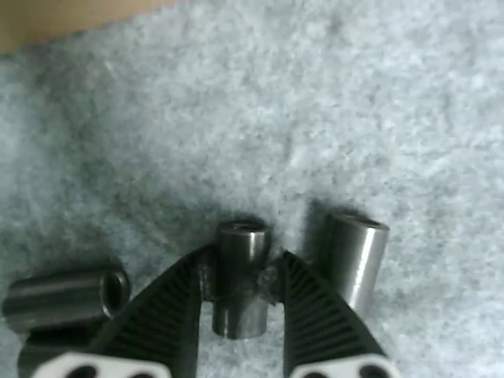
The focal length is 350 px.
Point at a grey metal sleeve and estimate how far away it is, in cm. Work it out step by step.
Pixel: (65, 299)
Endpoints: (62, 274), (70, 324)
Size in pixels = √((70 − 62)² + (324 − 274)²) = 51 px
Real size ≈ 1.5 cm
Depth = focal length × real size ÷ size in pixels = 350 × 1.5 ÷ 51 = 10.3 cm
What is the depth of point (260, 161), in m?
0.11
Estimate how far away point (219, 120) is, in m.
0.11
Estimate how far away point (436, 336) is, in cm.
11.6
